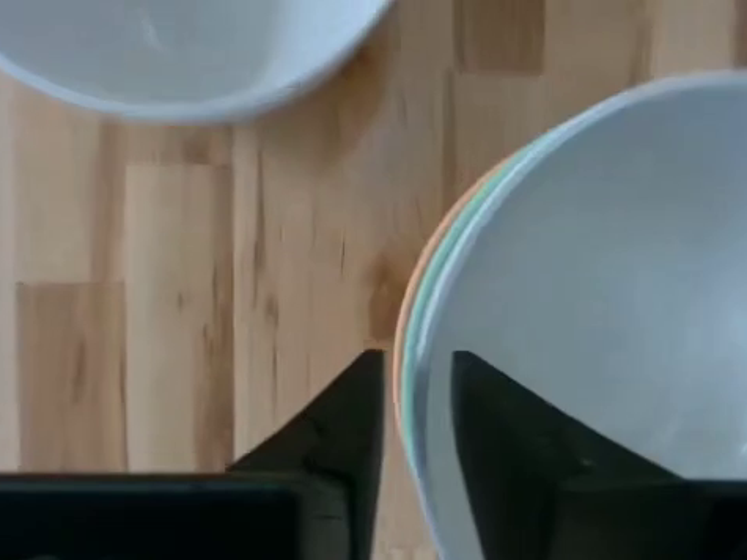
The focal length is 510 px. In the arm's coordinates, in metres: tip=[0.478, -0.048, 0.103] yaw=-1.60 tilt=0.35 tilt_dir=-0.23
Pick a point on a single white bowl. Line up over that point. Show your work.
Single white bowl: pixel (158, 55)
Going straight down, the gripper lands at: (385, 331)
Offset right in the image ≈ -0.093 m
Offset up in the image ≈ 0.114 m
Image right, in the arm's axes = (cos(yaw), sin(yaw)) = (cos(-1.60), sin(-1.60)) = (-0.029, -1.000)
Image up, in the arm's axes = (-sin(yaw), cos(yaw)) = (1.000, -0.029)
Move = offset right × image right + offset up × image up = -0.093 × (-0.029, -1.000) + 0.114 × (1.000, -0.029) = (0.117, 0.090) m
New position = tip + move = (0.478, -0.048) + (0.117, 0.090) = (0.595, 0.042) m
Length of the move = √(0.117² + 0.090²) = 0.148 m
Lined up to begin with (within 0.02 m)? 0.148 ≥ 0.02, so no
